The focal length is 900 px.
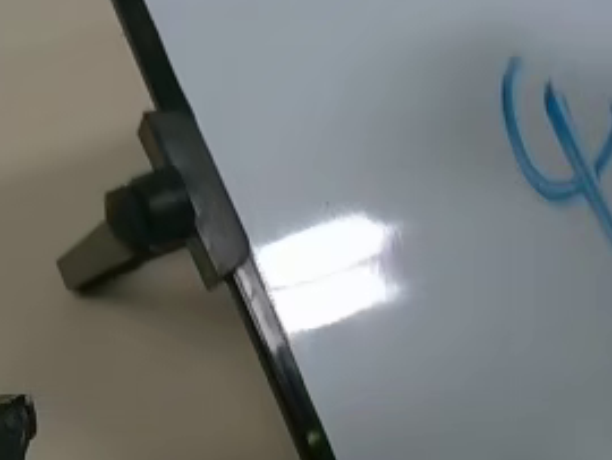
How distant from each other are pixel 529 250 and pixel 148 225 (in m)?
0.076

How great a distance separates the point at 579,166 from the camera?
7.48 inches

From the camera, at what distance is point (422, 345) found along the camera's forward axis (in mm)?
166

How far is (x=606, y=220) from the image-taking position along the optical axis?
188 millimetres

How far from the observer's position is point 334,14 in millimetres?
183

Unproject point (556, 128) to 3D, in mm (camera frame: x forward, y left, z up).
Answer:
(191, -51, 20)

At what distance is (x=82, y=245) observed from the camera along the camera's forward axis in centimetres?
22.4

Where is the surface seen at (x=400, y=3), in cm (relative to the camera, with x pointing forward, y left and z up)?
(18.8, -1.8, 4.5)

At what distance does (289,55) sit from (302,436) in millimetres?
72

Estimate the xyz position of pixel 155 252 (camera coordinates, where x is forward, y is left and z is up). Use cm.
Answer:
(16.4, 2.8, -0.4)

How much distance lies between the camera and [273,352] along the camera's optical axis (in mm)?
157

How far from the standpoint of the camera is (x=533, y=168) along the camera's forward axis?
186 mm

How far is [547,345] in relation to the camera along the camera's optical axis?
17.5 centimetres

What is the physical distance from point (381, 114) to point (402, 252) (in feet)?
0.091

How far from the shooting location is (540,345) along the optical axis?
0.174 meters
